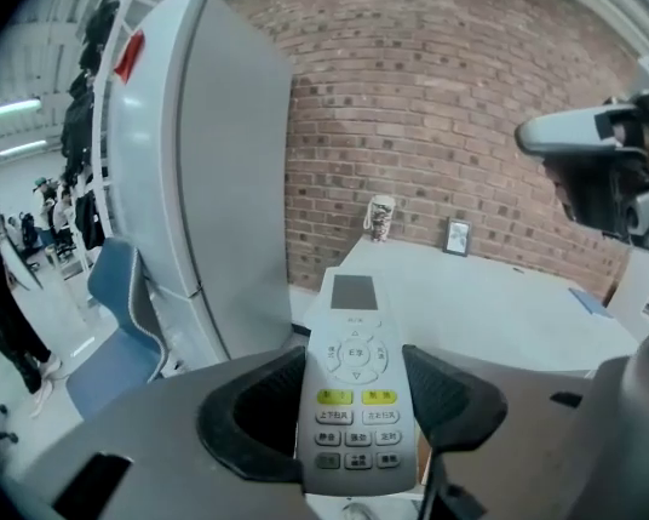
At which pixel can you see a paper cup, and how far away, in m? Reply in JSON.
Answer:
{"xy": [378, 217], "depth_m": 0.654}

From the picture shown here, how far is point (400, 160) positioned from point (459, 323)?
2.056 ft

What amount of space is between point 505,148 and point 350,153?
65.1 centimetres

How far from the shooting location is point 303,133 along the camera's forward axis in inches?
28.75

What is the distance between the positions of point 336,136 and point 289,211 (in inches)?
16.28

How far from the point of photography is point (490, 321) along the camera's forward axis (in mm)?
327

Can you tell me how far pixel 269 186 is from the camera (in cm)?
69.0

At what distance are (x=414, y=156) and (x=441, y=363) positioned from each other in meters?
0.777

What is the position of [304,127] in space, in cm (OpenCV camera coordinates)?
(-10.3, -58.7, 71.7)

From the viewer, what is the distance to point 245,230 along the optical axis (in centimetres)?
62.0

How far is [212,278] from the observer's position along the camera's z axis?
51.9 cm

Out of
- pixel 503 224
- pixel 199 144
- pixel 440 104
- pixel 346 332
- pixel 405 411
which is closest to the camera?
pixel 405 411

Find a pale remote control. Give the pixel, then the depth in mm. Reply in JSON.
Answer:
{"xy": [352, 315], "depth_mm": 105}

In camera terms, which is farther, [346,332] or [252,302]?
[252,302]

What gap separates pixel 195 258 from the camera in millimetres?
451

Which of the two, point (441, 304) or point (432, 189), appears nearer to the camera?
point (441, 304)

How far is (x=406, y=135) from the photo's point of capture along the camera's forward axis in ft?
1.939

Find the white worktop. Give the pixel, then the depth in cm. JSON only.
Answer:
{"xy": [492, 306], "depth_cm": 36.9}

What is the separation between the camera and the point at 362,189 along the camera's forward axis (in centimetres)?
74.2

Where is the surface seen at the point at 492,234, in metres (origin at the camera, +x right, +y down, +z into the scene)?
(0.720, -0.114, 0.596)
